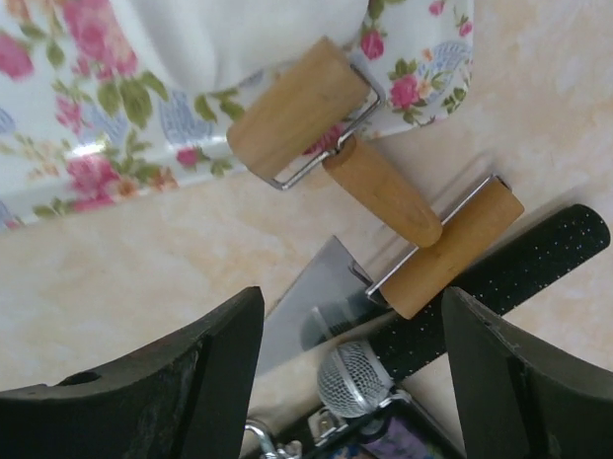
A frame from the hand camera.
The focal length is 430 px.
Would shoving the white floral tray near (75, 137) leftward bring it closer to the middle of the picture?
Answer:
no
Which vertical edge of the frame is not the closest one to the white floral tray near (75, 137), left or right?
Answer:
right
